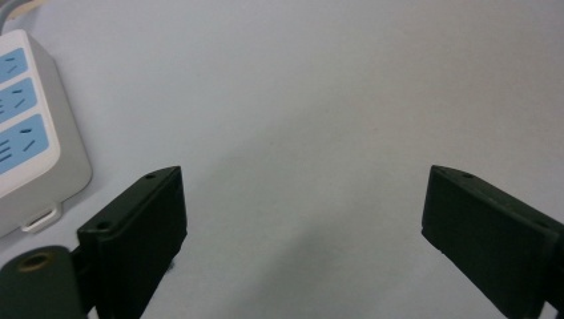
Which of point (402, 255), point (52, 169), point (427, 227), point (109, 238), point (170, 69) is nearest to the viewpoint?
point (109, 238)

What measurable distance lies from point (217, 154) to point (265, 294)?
86mm

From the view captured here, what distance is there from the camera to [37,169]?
158 millimetres

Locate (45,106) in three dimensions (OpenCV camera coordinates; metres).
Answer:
(-0.152, -0.034, 0.184)

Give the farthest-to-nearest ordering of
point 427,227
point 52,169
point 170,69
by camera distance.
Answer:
point 170,69, point 52,169, point 427,227

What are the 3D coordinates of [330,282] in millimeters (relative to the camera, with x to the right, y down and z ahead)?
(23, 59, 139)

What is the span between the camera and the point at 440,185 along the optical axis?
3.43 inches

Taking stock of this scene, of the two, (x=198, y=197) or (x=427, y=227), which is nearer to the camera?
(x=427, y=227)

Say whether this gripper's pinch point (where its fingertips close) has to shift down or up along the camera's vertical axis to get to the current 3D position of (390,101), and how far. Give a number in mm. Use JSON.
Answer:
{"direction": "up", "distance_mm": 45}

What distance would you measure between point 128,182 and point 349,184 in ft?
0.441

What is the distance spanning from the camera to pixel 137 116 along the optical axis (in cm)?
20.5

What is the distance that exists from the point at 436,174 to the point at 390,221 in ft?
0.227

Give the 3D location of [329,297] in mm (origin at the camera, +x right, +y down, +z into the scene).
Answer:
(22, 65, 136)

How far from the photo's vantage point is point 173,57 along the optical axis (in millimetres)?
232

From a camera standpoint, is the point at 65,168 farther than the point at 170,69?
No

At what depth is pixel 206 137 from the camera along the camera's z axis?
18.9 centimetres

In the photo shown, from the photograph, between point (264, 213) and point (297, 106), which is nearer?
point (264, 213)

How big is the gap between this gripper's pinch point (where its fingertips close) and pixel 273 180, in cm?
5.7

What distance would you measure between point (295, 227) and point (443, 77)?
142 millimetres

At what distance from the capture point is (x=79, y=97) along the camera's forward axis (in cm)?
22.3

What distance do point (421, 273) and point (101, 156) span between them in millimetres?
203

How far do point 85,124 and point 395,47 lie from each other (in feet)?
0.764

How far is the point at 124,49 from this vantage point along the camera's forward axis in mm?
245

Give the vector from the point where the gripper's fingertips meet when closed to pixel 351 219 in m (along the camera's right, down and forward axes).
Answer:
(0.027, 0.024, 0.040)

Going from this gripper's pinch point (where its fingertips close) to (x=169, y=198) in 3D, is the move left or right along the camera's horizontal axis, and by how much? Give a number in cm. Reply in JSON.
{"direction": "left", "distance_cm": 4.3}

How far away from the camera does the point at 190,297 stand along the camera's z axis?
0.143 m

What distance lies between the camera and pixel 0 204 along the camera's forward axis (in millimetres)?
156
